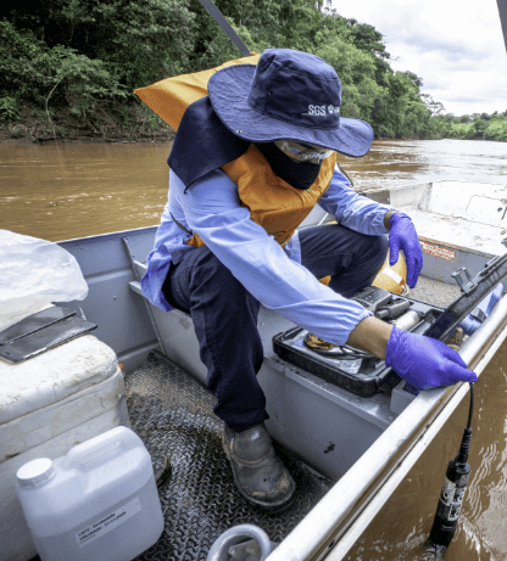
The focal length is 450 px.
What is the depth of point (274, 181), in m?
0.982
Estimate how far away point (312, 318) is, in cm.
84.2
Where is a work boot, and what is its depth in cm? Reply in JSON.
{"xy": [258, 469], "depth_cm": 97.3}
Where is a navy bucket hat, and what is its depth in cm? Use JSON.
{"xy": [287, 102], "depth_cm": 82.5}
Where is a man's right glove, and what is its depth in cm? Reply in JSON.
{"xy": [425, 360], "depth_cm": 76.4}
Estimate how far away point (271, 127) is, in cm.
82.2
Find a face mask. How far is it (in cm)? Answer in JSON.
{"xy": [290, 167], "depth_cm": 96.1}
